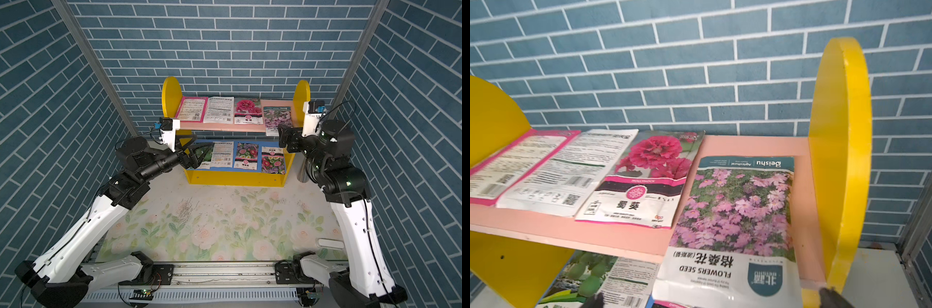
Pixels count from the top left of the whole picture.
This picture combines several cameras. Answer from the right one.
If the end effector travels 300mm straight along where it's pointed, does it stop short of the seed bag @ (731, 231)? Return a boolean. false
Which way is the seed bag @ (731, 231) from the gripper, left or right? right
